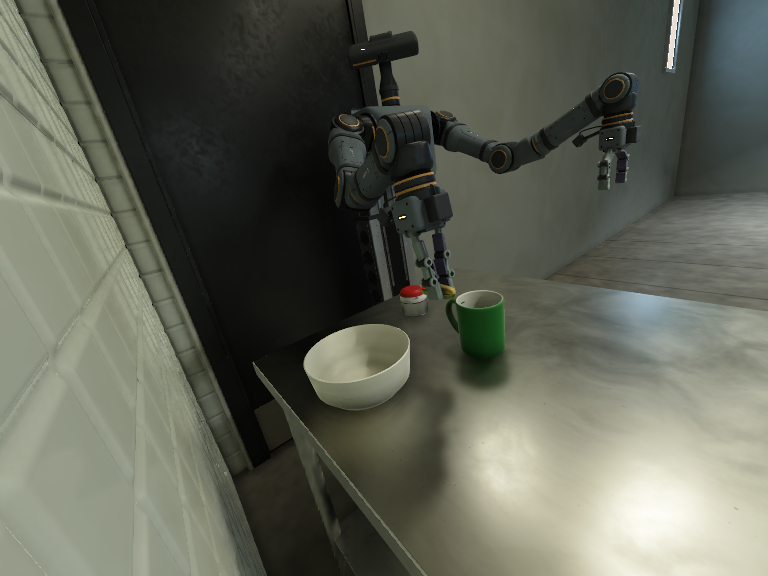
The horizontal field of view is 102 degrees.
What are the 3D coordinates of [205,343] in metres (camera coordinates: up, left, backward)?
(-0.204, 0.658, -1.147)

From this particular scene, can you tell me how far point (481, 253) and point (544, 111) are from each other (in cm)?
120.9

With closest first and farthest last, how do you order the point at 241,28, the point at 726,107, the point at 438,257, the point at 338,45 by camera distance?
the point at 438,257 → the point at 241,28 → the point at 338,45 → the point at 726,107

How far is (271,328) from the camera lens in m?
1.310

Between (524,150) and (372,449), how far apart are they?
0.940m

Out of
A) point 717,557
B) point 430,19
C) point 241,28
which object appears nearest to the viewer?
point 717,557

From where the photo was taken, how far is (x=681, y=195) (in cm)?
489.8

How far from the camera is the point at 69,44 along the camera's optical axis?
32.73 inches

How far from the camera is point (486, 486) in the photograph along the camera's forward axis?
0.321 m

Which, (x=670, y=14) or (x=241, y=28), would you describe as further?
(x=670, y=14)

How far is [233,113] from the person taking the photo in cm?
110.0

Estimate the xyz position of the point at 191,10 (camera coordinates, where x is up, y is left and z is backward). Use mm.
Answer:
(878, 609, -985)

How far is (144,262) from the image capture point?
1.016 m

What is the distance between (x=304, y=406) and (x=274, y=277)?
88.6cm

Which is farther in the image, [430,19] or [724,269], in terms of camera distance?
[724,269]

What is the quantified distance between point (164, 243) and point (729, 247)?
4.055m

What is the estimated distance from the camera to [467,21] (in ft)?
5.578

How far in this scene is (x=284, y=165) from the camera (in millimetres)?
1235

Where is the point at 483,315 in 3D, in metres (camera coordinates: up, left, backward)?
(-0.044, -0.158, -0.493)

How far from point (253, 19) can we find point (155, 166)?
62.7cm

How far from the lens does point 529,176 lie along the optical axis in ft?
7.624

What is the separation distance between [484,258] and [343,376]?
5.939ft

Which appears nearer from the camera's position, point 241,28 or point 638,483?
point 638,483
